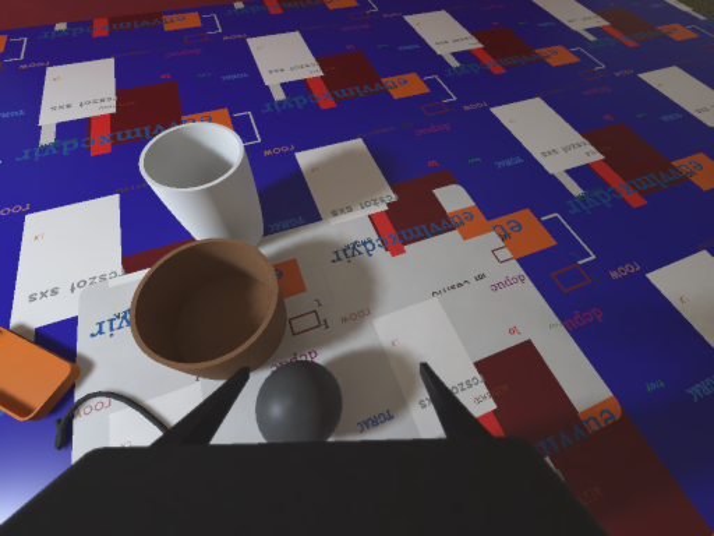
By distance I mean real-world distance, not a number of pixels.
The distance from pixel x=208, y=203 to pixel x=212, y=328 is 0.132 m.
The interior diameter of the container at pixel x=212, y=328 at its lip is 0.116 m.
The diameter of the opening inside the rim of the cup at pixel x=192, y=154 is 0.085 m.
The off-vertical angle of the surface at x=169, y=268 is 2 deg.
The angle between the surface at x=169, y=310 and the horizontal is 87 deg.
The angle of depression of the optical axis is 61 deg.
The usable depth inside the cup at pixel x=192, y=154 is 0.120 m.
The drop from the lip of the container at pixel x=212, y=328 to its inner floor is 0.067 m.
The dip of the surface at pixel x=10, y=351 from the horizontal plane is 0 deg.
